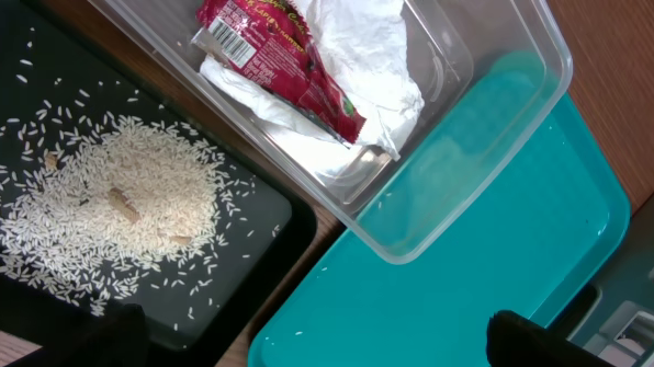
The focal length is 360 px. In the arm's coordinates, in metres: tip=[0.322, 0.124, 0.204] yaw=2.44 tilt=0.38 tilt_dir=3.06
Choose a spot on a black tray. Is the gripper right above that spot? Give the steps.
Black tray: pixel (7, 305)
Going straight down, the gripper lands at: (237, 181)
Error right in the picture: about -0.168 m
Error up in the picture: about -0.083 m
Picture right, in the arm's axes = (cos(yaw), sin(yaw)) = (cos(2.44), sin(2.44)) = (-0.764, 0.645)
Picture up, in the arm's axes = (-sin(yaw), cos(yaw)) = (-0.645, -0.764)
Move = error right * picture right + error up * picture up = -0.168 * (-0.764, 0.645) + (-0.083) * (-0.645, -0.764) = (0.182, -0.045) m
New position = tip + move = (0.322, 0.124) + (0.182, -0.045) = (0.504, 0.079) m
Distance to move = sqrt(0.182^2 + (-0.045)^2) = 0.187 m
Lined up (within 0.02 m)? 0.187 >= 0.02, so no
